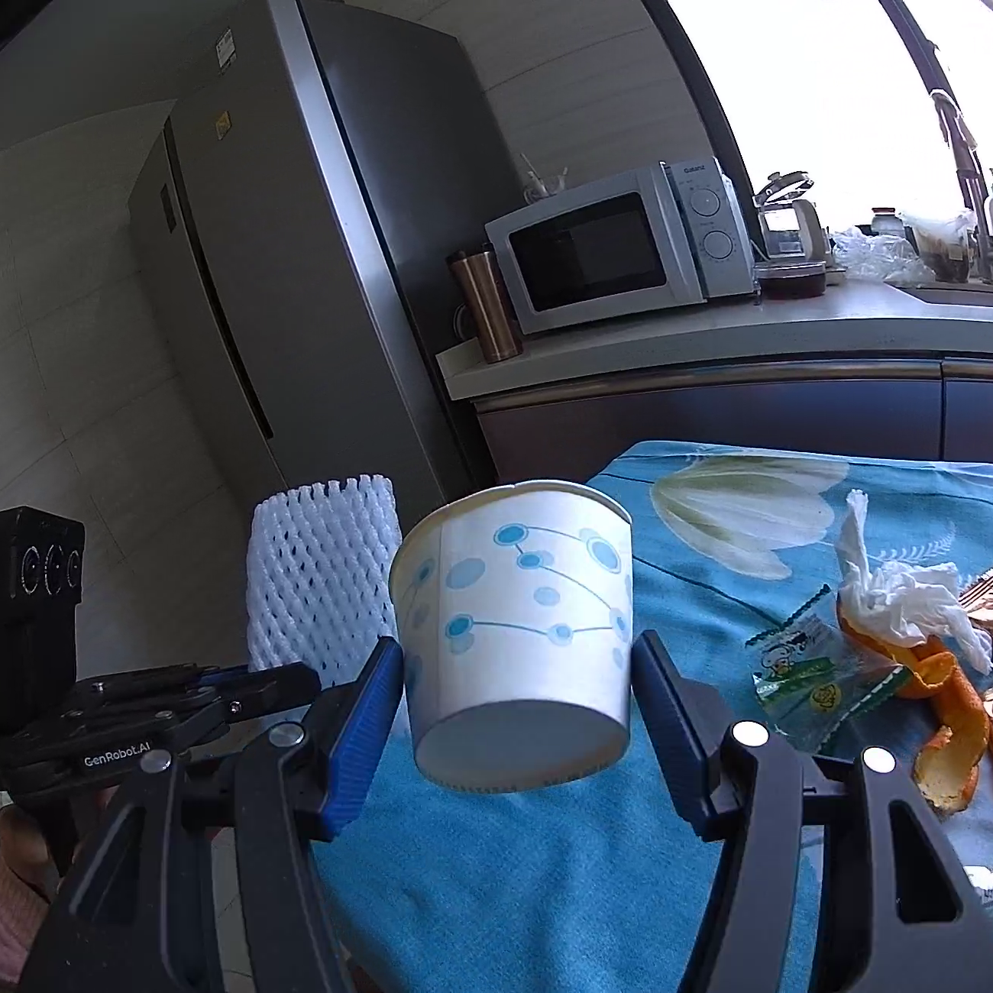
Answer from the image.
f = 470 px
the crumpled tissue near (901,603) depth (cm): 15
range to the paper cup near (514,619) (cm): 10
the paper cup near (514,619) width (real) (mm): 59
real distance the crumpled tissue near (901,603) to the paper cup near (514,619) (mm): 173
